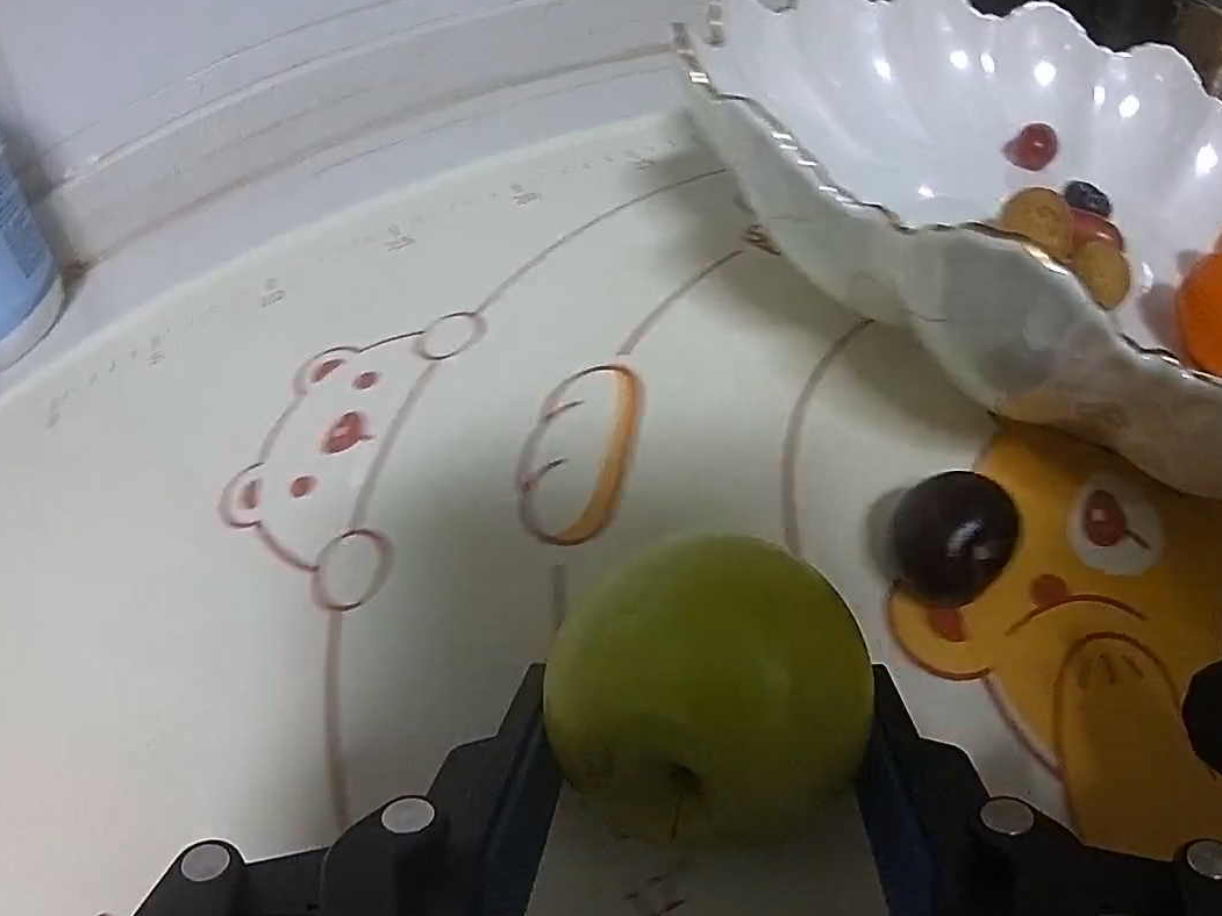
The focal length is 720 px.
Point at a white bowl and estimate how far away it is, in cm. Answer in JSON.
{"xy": [859, 121], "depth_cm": 24.8}
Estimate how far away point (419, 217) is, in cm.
23.5
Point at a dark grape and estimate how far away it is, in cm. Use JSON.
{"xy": [956, 530], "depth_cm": 12.8}
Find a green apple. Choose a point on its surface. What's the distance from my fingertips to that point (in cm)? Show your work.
Where the fingertips would meet: at (704, 685), depth ~ 13.1 cm
Green apple: at (710, 687), depth ~ 8.6 cm
Forward = object depth - fingertip depth = 8.6 - 13.1 = -4.5 cm
Right of the fingertips ~ 0.1 cm
Down from the fingertips ~ -1.2 cm
Straight-line distance = sqrt(forward**2 + right**2 + down**2) = sqrt((-4.5)**2 + 0.1**2 + (-1.2)**2) = 4.7 cm
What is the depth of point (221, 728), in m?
0.119
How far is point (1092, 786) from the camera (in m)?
0.118
